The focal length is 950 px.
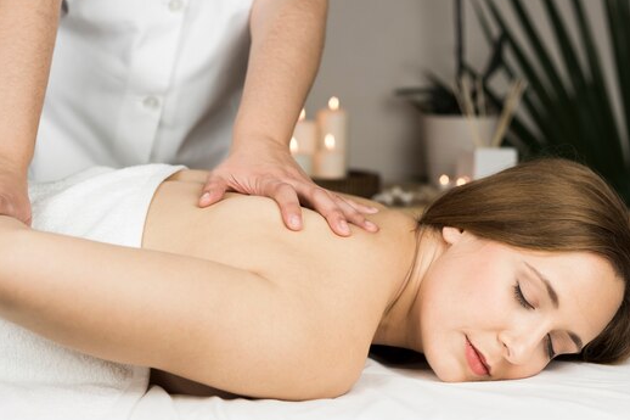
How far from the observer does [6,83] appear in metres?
1.50

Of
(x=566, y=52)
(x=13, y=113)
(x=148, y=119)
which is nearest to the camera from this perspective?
(x=13, y=113)

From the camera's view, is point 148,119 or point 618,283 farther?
point 148,119

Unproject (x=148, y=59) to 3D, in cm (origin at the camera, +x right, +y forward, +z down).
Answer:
(-35, 202, -32)

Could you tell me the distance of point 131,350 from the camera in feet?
3.95

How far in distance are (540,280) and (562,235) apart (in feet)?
0.30

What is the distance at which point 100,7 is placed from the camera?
2.00 m

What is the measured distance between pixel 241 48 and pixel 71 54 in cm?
37

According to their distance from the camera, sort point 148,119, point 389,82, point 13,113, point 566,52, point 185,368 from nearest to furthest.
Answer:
point 185,368
point 13,113
point 148,119
point 566,52
point 389,82

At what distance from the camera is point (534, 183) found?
163 cm

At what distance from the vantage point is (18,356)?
52.4 inches

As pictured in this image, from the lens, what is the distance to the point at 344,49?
12.7 ft

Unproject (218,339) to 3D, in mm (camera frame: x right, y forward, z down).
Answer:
(-125, 1227, 167)

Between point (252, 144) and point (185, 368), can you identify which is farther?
point (252, 144)

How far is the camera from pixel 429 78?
12.5ft

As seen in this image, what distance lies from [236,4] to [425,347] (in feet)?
2.91

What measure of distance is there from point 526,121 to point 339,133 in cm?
114

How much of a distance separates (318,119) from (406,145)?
2.76 feet

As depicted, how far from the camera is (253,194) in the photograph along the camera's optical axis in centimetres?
158

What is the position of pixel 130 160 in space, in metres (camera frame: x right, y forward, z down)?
(-0.41, 2.12, -0.11)

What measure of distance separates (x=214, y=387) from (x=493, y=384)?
1.38 ft

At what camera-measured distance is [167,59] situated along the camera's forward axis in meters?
2.01
